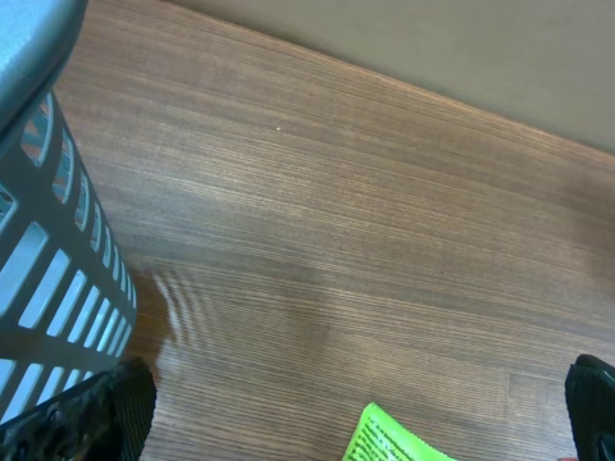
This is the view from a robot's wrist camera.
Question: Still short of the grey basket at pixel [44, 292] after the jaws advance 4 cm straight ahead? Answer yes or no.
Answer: yes

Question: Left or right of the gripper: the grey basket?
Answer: left

